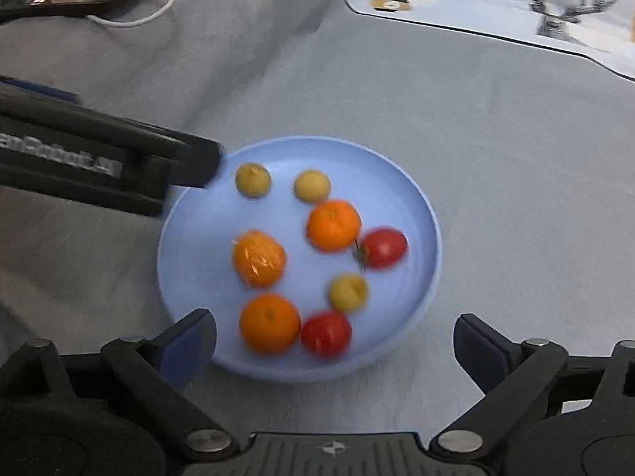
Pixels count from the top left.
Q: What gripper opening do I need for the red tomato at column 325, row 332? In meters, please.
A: 0.031 m.
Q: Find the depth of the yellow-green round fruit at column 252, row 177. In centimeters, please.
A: 32.7 cm.
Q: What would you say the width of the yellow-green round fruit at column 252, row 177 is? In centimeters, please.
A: 2.8 cm.
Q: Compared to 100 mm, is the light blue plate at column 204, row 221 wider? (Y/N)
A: Y.
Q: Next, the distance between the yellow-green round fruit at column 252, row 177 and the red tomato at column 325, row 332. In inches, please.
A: 5.4 in.
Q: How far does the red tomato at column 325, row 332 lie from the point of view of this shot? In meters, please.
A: 0.250 m.
